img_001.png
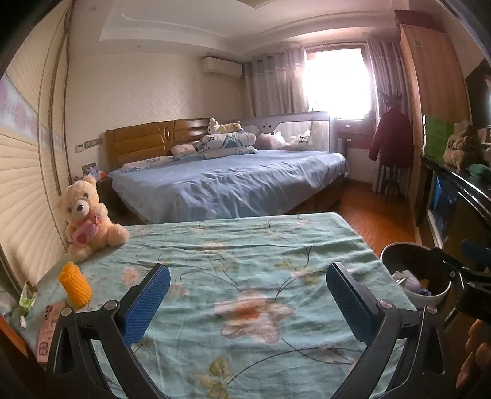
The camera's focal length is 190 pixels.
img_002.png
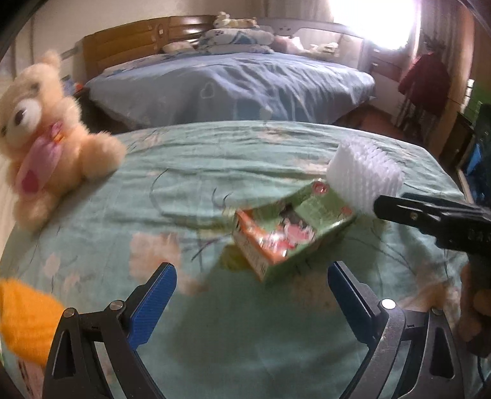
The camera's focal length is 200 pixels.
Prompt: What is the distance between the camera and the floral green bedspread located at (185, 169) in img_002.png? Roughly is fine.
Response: 199 mm

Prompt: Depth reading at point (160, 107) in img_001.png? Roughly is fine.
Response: 2203 mm

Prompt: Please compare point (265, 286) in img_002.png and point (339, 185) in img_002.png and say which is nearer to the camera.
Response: point (265, 286) in img_002.png

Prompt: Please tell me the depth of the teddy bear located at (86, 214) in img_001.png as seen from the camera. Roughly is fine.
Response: 345 mm

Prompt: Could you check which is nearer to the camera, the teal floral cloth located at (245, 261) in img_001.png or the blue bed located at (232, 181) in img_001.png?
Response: the teal floral cloth

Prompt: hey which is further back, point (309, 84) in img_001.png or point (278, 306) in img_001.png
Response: point (309, 84) in img_001.png

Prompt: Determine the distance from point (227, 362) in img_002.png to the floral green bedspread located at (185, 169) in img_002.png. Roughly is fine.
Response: 177 mm

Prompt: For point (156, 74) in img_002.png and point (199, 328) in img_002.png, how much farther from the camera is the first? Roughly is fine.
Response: 309 mm

